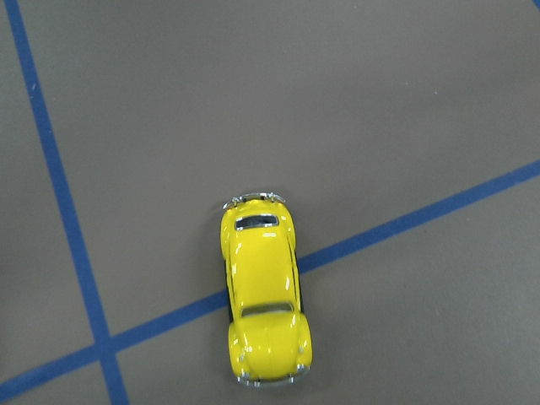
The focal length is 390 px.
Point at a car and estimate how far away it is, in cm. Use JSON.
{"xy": [271, 353], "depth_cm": 21.0}
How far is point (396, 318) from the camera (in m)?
0.245
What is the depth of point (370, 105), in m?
0.288
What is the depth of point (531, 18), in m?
0.310
